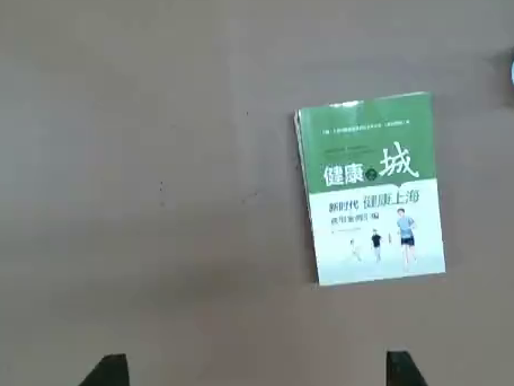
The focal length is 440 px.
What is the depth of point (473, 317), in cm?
64.5
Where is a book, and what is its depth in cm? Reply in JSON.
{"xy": [365, 149], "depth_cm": 57.4}
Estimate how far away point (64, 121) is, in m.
0.606
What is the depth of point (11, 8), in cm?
58.8
